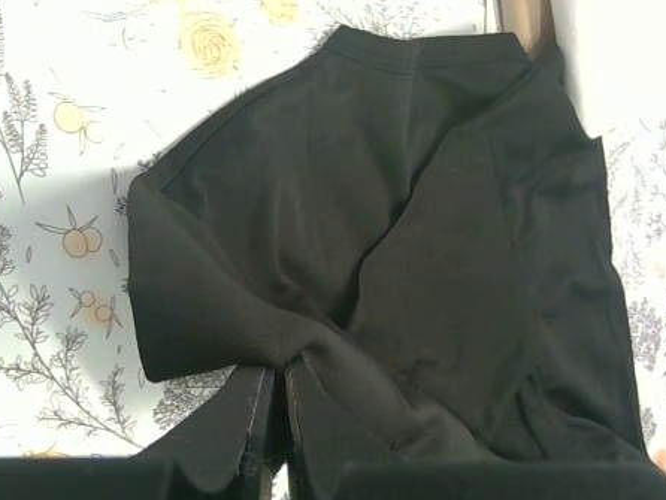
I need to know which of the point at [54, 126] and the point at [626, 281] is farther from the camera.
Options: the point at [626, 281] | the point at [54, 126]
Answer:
the point at [626, 281]
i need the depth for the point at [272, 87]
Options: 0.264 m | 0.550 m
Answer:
0.264 m
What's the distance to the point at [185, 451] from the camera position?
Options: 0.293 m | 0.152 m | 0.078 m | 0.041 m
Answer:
0.078 m
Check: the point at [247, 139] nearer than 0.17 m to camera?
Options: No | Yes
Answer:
No
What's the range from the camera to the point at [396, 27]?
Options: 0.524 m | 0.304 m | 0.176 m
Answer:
0.304 m
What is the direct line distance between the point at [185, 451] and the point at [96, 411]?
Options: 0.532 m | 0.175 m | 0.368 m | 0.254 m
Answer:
0.175 m
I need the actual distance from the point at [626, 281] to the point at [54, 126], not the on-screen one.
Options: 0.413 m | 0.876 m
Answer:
0.413 m
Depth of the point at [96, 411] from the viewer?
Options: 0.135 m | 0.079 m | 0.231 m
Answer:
0.231 m
